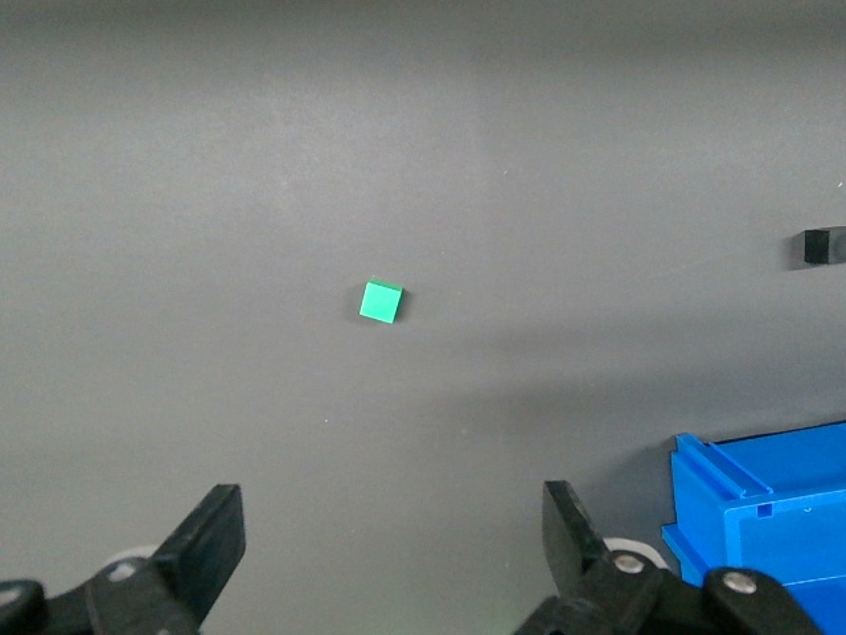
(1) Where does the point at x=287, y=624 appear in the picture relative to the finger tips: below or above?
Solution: below
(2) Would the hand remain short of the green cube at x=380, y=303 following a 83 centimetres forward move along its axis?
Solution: no
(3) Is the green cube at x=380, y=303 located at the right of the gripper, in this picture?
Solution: no
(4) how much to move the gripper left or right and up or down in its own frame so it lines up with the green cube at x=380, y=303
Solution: left by 4.1 centimetres, up by 4.9 centimetres
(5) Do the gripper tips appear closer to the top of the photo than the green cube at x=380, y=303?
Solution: no
